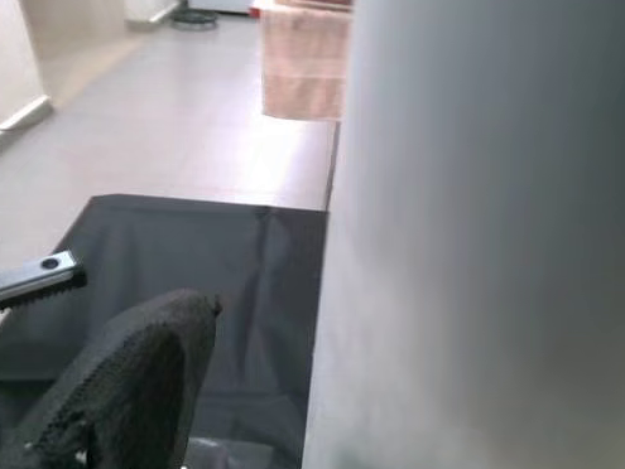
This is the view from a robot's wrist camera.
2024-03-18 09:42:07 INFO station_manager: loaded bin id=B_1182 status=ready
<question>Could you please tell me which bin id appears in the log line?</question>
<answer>B_1182</answer>
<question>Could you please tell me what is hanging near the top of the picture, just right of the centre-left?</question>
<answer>A pinkish cloth, like a towel.</answer>
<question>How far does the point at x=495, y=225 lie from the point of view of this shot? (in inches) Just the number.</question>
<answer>1.5</answer>
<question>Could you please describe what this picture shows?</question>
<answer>It shows an indoor scene with a pale, shiny floor, a black sheet-like covering, a large smooth grey surface on the right, a hanging pinkish cloth, and dark gripper-like parts at the lower left.</answer>
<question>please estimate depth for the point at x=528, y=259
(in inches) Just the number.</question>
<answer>1.5</answer>
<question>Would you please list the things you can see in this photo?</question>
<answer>A pale floor, a black covering, a large grey panel, a hanging pinkish cloth, white walls with skirting, and black and silver gripper-like parts.</answer>
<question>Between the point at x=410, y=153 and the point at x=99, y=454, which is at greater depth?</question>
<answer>point at x=99, y=454</answer>
